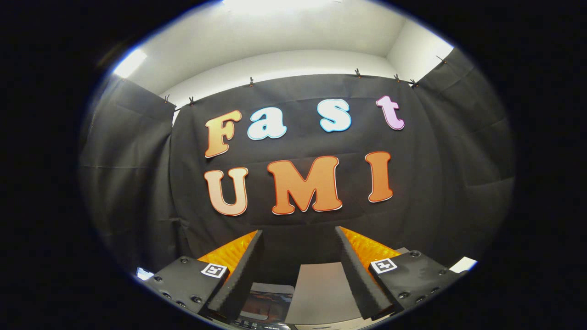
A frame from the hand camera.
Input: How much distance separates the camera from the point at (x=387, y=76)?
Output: The estimated depth of the point at (x=387, y=76) from the camera is 1102 millimetres.
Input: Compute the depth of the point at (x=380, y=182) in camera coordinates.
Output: The distance from the camera to the point at (x=380, y=182) is 680 millimetres.
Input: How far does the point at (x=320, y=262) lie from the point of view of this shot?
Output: The point at (x=320, y=262) lies at roughly 604 millimetres from the camera.
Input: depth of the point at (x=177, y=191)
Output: The range from the camera to the point at (x=177, y=191) is 773 millimetres.
